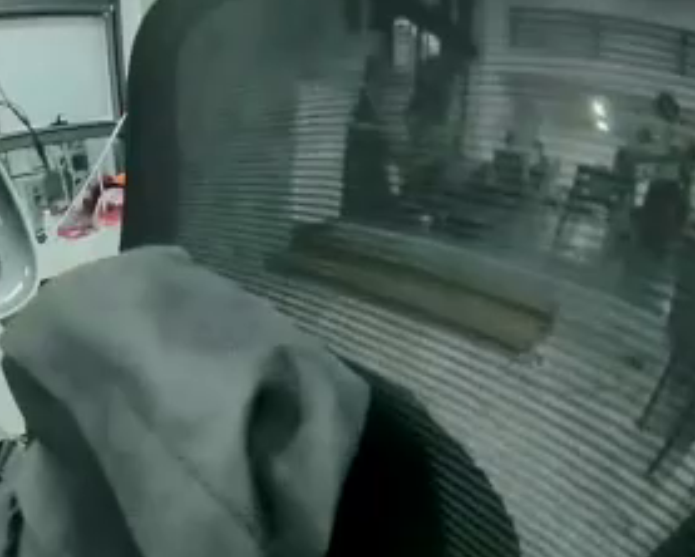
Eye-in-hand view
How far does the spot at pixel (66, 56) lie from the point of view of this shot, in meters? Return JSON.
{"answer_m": 1.92}

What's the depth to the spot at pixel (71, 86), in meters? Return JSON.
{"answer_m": 1.99}

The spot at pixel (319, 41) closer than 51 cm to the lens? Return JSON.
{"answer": true}

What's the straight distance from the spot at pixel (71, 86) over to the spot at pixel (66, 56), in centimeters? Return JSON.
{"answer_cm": 20}

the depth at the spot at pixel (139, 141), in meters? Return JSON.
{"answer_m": 0.30}

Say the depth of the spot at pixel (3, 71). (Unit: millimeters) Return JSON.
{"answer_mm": 1621}

